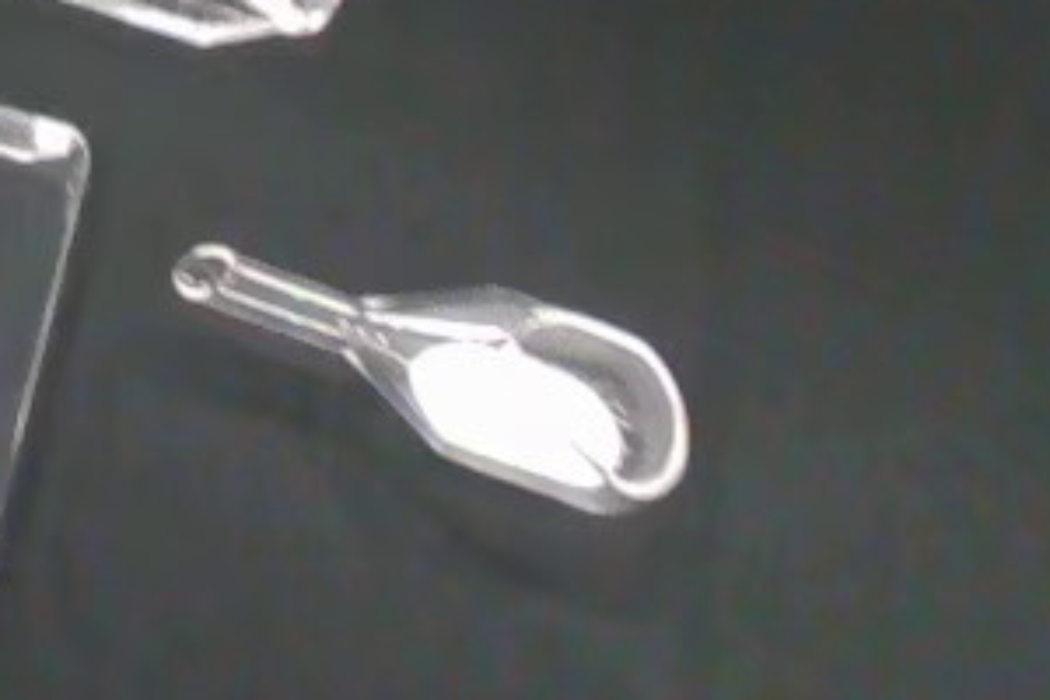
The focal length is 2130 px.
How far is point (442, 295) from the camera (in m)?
0.425
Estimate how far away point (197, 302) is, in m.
0.417
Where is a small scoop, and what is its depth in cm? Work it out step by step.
Position in the image: (558, 404)
Opposite edges: (178, 262), (686, 453)
Size in pixels = √((686 − 178)² + (453 − 262)²) = 543 px
Actual size ≈ 10.7 cm
Distance = focal length × actual size / size in pixels = 2130 × 10.7 / 543 = 42.0 cm
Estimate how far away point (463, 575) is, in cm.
40.9
